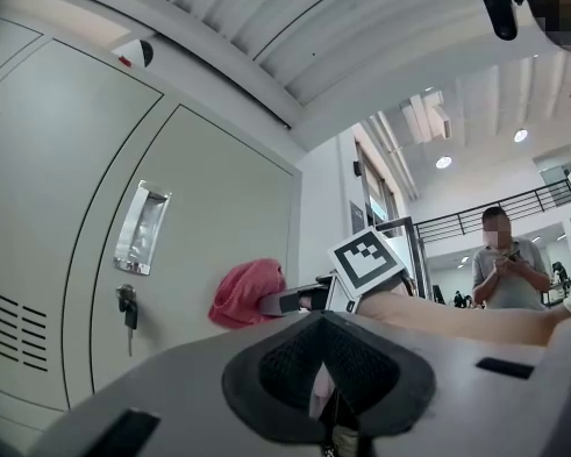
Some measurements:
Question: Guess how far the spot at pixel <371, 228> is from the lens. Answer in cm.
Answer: 19.0 cm

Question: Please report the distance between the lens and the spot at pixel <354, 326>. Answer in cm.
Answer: 8.2 cm

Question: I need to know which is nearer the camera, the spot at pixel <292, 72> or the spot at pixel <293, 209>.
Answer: the spot at pixel <293, 209>

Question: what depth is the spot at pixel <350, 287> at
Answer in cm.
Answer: 16.0 cm

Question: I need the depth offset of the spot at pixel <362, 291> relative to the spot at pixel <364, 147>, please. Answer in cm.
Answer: -327.3 cm

